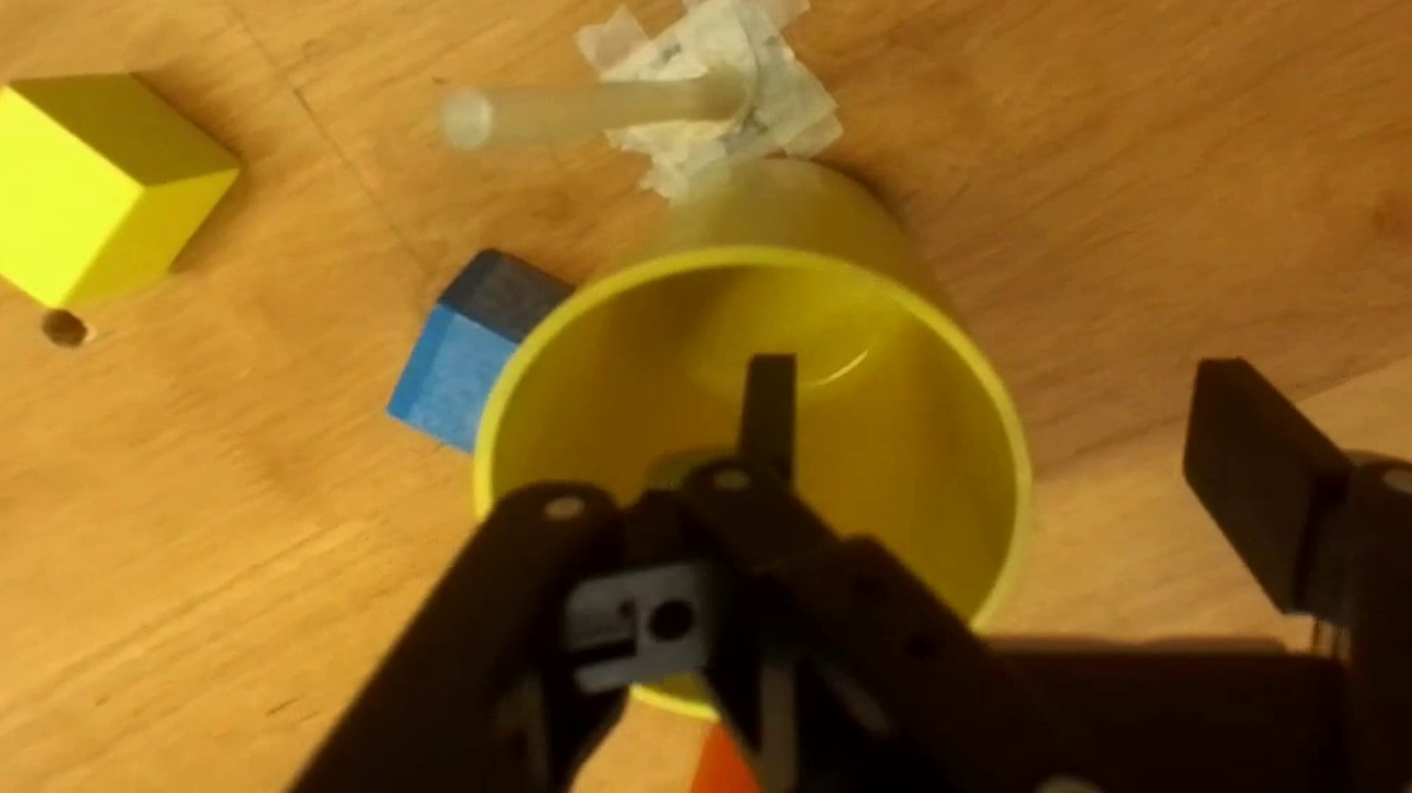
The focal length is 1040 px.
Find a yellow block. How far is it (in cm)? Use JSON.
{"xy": [65, 195], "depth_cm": 18.8}
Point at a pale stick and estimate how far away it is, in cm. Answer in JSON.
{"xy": [589, 109], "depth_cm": 13.9}
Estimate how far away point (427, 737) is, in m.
0.082
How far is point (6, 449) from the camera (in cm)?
24.4
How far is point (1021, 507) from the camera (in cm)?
14.3
